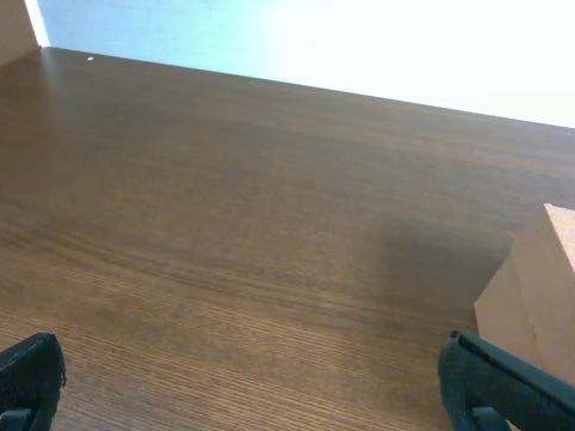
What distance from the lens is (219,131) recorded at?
473mm

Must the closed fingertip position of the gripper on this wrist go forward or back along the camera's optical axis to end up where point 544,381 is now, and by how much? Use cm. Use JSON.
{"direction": "back", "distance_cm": 2.4}

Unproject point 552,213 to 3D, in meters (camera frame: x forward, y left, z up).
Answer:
(0.233, -0.152, 0.001)

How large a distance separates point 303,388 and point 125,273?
6.20 inches

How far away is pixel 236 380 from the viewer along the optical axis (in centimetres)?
24.0

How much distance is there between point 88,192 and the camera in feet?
1.185

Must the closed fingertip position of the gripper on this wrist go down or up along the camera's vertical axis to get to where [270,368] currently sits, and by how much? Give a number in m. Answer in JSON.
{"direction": "down", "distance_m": 0.064}

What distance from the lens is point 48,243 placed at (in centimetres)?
30.7

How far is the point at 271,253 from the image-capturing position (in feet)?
1.068

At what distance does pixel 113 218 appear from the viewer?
337 millimetres

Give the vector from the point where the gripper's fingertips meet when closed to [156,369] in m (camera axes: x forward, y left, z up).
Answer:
(0.144, 0.075, -0.063)

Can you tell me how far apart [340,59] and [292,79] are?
0.078m

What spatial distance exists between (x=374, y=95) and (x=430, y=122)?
0.100 m

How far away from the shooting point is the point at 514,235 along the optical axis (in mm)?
377

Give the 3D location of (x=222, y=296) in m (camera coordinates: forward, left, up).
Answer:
(0.287, 0.049, -0.060)

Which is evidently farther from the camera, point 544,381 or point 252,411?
point 252,411

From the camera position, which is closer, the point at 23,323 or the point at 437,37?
the point at 23,323

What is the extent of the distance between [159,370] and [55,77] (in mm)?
513

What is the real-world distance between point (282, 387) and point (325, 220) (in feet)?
0.540

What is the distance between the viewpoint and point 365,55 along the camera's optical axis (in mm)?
561

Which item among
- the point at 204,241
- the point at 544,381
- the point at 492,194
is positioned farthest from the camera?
the point at 492,194

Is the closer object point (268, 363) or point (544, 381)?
point (544, 381)

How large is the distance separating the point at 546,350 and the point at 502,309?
57 millimetres

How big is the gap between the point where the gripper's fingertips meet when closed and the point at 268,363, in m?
0.168

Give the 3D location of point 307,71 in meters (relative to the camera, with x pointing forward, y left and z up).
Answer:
(0.591, -0.029, 0.218)

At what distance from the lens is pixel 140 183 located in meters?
0.379

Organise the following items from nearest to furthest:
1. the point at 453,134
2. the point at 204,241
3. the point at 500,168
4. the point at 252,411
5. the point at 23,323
the point at 252,411 < the point at 23,323 < the point at 204,241 < the point at 500,168 < the point at 453,134
